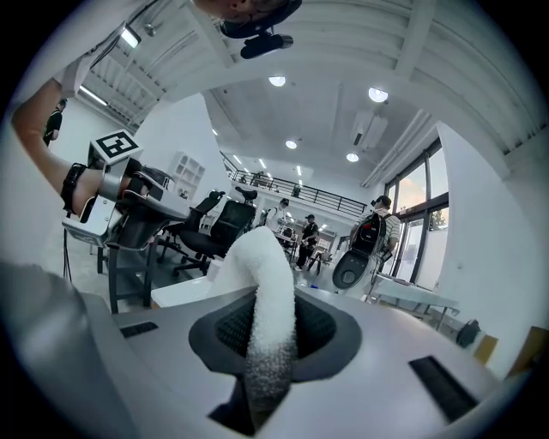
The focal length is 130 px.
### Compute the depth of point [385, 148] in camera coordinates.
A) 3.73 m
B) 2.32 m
A)

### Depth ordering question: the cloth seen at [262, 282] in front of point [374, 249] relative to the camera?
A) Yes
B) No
A)

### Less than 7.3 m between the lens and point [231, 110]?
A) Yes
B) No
A)

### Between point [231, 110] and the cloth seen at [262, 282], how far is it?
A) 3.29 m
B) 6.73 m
B)

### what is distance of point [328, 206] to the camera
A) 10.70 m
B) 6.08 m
B)

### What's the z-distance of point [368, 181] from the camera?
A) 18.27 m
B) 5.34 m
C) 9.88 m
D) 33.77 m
B)

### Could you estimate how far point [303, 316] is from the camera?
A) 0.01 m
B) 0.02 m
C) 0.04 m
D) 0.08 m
D)

